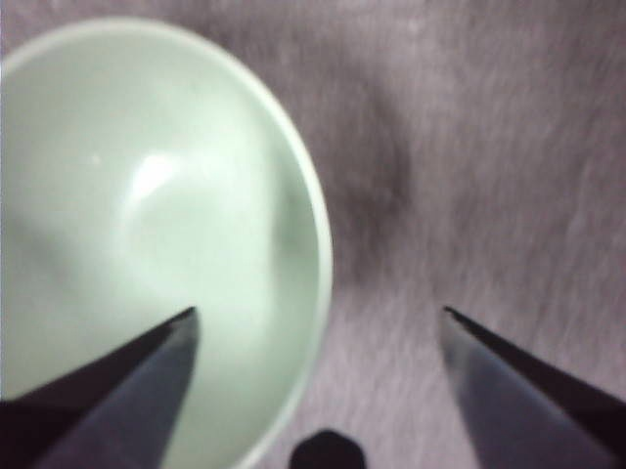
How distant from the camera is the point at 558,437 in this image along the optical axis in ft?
0.260

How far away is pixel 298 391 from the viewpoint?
11.4 centimetres

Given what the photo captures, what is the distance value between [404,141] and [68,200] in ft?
0.431

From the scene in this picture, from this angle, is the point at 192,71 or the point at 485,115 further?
the point at 485,115

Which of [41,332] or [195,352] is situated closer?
[195,352]

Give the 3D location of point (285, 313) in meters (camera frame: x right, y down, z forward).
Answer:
(-0.013, 0.029, 0.158)

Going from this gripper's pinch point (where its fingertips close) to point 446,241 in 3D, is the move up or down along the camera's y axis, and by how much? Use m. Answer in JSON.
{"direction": "up", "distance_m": 0.023}

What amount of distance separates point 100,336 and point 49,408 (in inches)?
4.71

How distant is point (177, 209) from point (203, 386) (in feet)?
0.233

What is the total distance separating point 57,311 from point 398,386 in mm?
133

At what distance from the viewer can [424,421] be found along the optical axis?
15.7cm

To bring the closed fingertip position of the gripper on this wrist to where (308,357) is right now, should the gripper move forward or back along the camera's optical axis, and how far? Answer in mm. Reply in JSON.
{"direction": "back", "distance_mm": 19}

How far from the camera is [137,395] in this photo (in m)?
0.093

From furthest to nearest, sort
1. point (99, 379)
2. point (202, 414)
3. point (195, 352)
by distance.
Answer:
1. point (202, 414)
2. point (195, 352)
3. point (99, 379)

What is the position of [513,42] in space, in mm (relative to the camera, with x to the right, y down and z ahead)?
(67, -66, 154)

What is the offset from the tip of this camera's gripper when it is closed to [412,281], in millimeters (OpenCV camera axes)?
(33, -8, 26)

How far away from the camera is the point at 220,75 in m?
0.124

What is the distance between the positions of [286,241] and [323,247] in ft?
0.152

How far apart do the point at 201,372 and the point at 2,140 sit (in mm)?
106

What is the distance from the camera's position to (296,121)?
0.172m

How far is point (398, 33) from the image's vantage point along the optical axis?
0.537 ft

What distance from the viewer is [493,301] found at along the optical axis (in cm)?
15.3

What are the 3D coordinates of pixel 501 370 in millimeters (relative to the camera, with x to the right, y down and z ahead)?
(40, 30, 97)

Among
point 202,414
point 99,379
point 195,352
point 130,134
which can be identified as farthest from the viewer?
point 130,134

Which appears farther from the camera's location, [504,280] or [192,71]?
[504,280]

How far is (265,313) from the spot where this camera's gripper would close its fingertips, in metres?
0.043

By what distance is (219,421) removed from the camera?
13.9 cm
